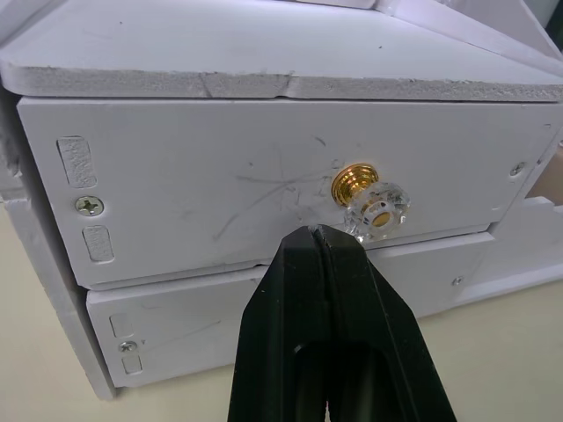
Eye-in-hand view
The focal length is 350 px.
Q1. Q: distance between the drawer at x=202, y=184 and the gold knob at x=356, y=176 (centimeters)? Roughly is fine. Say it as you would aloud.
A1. four centimetres

